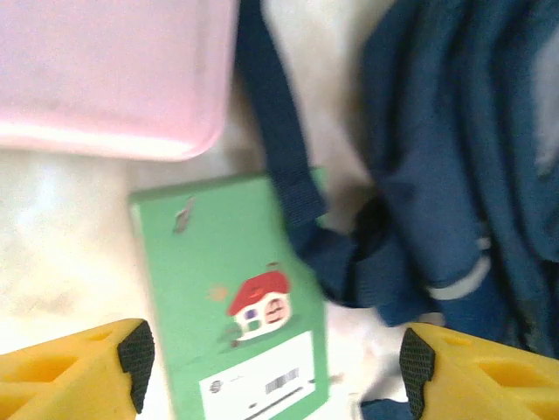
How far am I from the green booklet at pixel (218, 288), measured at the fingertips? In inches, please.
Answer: around 2.6 in
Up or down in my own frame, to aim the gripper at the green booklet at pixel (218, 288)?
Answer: down
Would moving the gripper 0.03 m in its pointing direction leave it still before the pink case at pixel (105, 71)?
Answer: yes
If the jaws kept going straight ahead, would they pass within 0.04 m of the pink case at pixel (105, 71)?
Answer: no
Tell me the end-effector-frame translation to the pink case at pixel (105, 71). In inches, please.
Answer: 2.1 in to the left, then 2.6 in up, then 1.8 in forward
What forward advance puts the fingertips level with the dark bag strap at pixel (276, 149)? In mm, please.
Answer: around 84 mm
